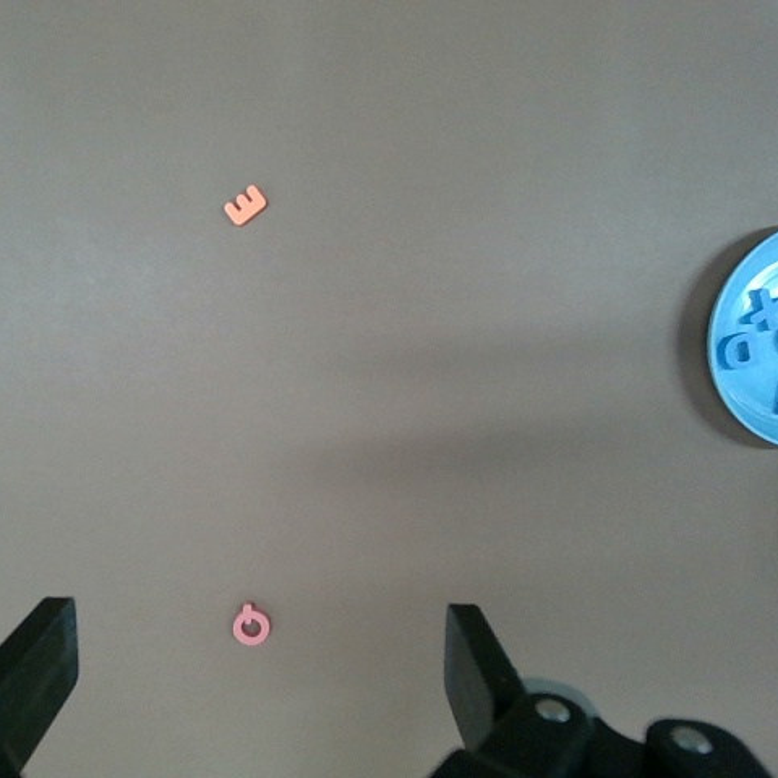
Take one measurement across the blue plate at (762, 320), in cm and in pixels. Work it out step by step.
Physical size ~ 16.5 cm
Edges: (761, 243), (761, 436)
Size in the image = 436 - 243 = 193 px
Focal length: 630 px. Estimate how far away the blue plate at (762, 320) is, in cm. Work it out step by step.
Distance from the camera = focal length * physical size / size in the image = 630 * 16.5 / 193 = 53.9 cm
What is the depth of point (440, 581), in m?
0.571
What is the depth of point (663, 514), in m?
0.570
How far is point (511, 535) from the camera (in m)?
0.568
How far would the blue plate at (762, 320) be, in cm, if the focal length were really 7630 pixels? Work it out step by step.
Distance from the camera = focal length * physical size / size in the image = 7630 * 16.5 / 193 = 652.3 cm
